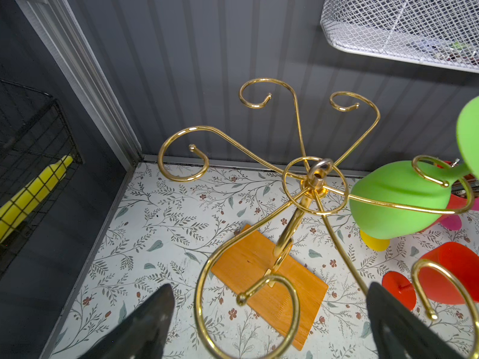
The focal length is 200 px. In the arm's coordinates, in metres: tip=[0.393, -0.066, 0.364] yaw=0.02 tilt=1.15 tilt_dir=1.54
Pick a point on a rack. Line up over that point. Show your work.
Rack: at (316, 177)
Spot straight below the gripper: (247, 339)
Offset right in the image ~ 0.043 m
Offset up in the image ~ 0.086 m
Image right, in the arm's axes = (cos(yaw), sin(yaw)) = (cos(0.02), sin(0.02)) = (1.000, 0.020)
Image up, in the arm's axes = (-sin(yaw), cos(yaw)) = (-0.020, 1.000)
Move = offset right * image right + offset up * image up = 0.043 * (1.000, 0.020) + 0.086 * (-0.020, 1.000) = (0.041, 0.087) m
Goal = tip + move = (0.393, -0.066) + (0.041, 0.087) = (0.434, 0.021) m
Distance to move = sqrt(0.041**2 + 0.087**2) = 0.096 m
Lined up already (within 0.02 m)? 0.096 >= 0.02, so no
